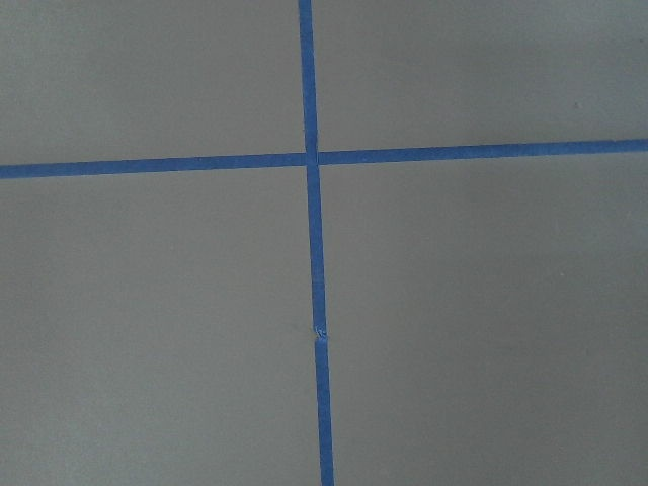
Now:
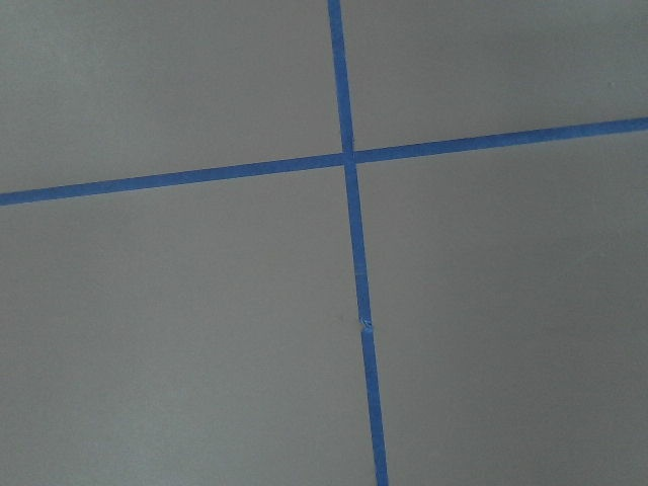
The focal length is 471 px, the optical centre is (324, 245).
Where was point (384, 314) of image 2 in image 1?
[339, 324]
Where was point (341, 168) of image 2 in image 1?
[303, 168]
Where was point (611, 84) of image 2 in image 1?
[577, 104]
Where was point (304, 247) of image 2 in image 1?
[259, 249]
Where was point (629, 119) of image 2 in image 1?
[593, 141]
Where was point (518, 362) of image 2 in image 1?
[473, 380]
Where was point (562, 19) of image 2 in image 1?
[534, 35]
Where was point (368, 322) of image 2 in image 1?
[322, 332]
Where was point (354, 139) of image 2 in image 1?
[318, 139]
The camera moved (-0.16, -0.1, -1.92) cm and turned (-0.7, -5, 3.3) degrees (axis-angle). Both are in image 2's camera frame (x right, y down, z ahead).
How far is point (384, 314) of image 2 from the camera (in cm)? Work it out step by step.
Same point in image 1: (339, 324)
Lens distortion: small
Without the rotation = (339, 324) rotated by (0.7, 5, -3.3) degrees = (385, 316)
Parallax in y = 316 - 314 = 2 px, too small to triangulate
Estimated depth ~ 38.2 cm
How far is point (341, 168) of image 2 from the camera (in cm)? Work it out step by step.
Same point in image 1: (303, 168)
Lens distortion: small
Without the rotation = (303, 168) rotated by (0.7, 5, -3.3) degrees = (340, 162)
Parallax in y = 162 - 168 = -6 px, too small to triangulate
Estimated depth ~ 37.8 cm
